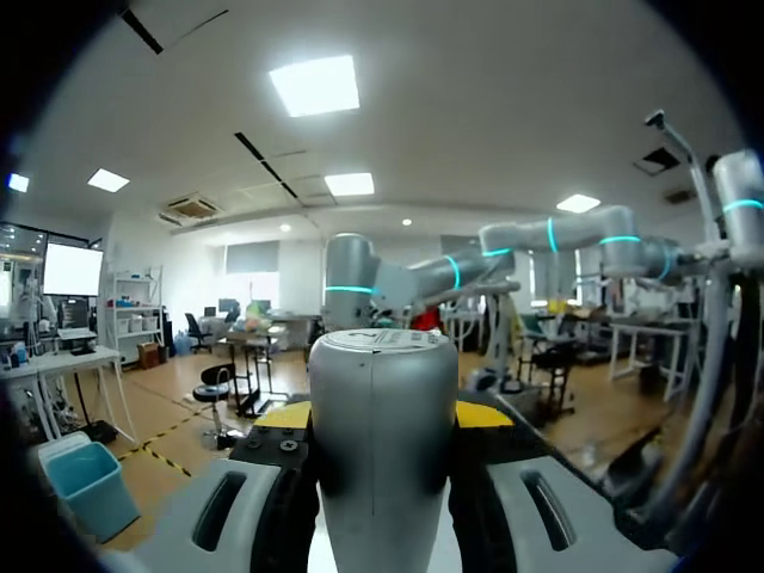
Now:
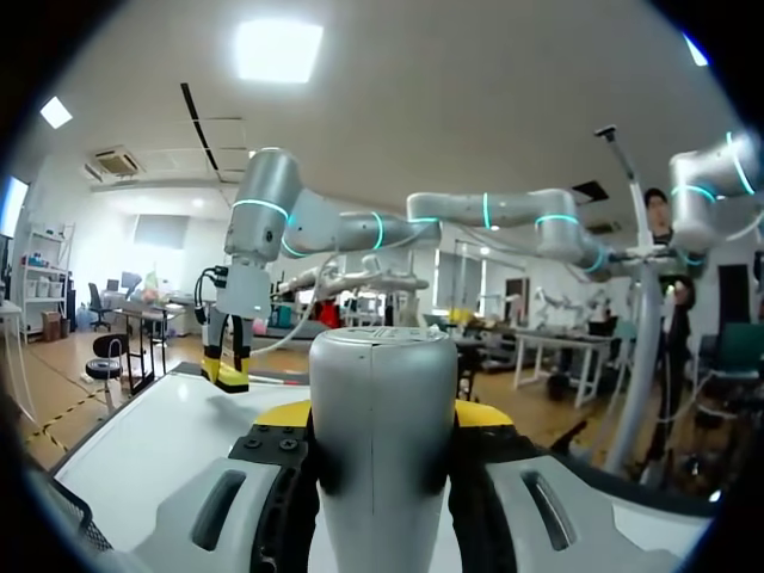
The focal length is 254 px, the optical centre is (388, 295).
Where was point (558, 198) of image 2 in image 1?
[617, 216]
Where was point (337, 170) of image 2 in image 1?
[414, 179]
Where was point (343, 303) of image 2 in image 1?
[442, 305]
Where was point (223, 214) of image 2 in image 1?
[313, 235]
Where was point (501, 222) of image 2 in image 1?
[567, 246]
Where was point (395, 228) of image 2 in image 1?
[471, 266]
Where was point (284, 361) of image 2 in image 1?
hidden
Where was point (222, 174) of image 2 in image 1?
[303, 201]
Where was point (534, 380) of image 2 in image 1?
[628, 371]
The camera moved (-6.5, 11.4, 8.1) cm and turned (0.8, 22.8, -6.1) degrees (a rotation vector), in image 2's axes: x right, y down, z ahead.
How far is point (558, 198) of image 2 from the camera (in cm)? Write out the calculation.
Same point in image 1: (617, 216)
Lens distortion: too large to triangulate
Estimated depth ≈ 50.6 cm
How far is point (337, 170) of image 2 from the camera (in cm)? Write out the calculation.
Same point in image 1: (414, 179)
Lens distortion: too large to triangulate
Estimated depth ≈ 296.0 cm
